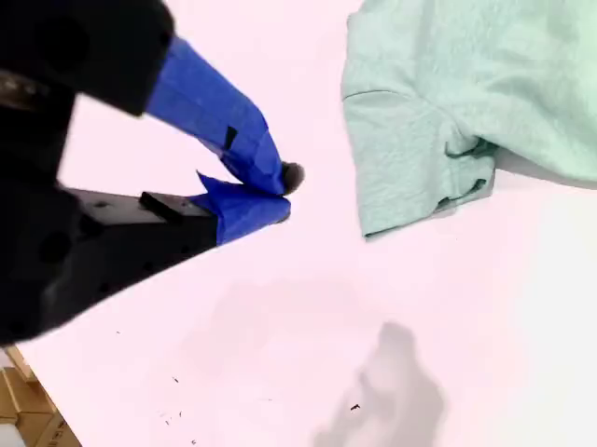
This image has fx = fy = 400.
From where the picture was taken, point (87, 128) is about 18.2 inches away.
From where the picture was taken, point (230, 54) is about 12.1 inches away.
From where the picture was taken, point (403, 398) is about 6.7 inches away.
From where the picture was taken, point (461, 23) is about 7.2 inches away.
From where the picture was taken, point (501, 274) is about 6.1 inches away.
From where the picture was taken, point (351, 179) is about 8.3 inches away.
